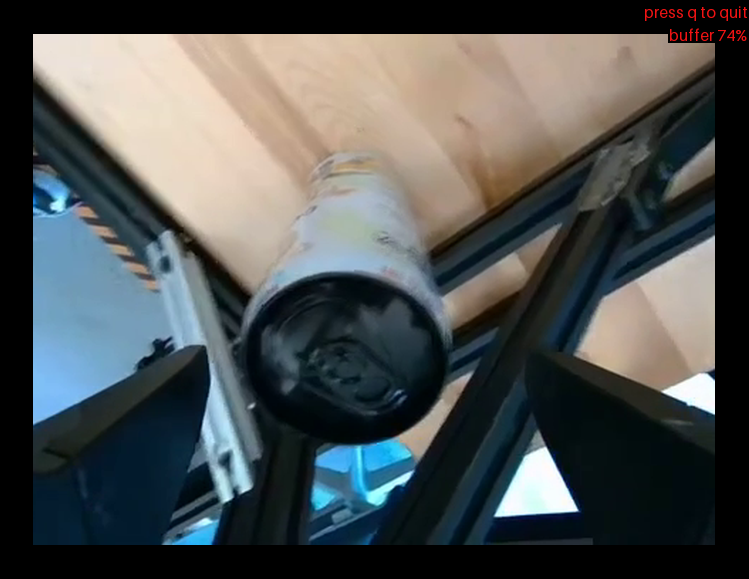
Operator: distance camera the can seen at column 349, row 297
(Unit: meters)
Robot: 0.115 m
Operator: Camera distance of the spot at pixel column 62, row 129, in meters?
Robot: 0.233 m
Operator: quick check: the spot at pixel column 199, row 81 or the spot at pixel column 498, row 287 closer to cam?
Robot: the spot at pixel column 199, row 81
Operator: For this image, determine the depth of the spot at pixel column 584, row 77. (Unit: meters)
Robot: 0.234 m
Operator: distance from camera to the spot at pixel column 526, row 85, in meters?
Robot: 0.235 m
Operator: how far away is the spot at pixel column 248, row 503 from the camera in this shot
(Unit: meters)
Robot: 0.196 m
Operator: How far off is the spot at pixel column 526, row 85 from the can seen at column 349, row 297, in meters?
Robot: 0.177 m
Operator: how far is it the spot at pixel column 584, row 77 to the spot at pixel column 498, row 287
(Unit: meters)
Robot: 0.116 m
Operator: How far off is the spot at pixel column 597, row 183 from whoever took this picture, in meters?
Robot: 0.209 m
